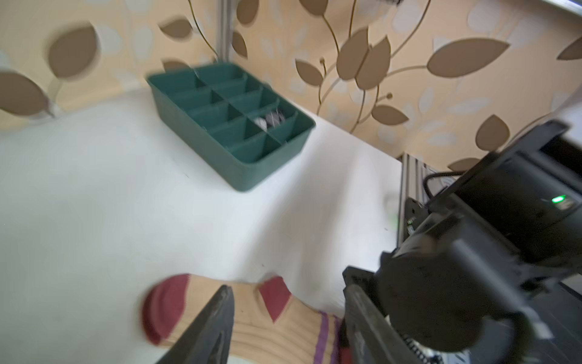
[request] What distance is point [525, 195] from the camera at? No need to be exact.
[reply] 15 centimetres
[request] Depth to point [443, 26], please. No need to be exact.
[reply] 49 centimetres
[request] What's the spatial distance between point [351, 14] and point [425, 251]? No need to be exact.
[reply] 63 centimetres
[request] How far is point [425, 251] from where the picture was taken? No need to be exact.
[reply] 13 centimetres
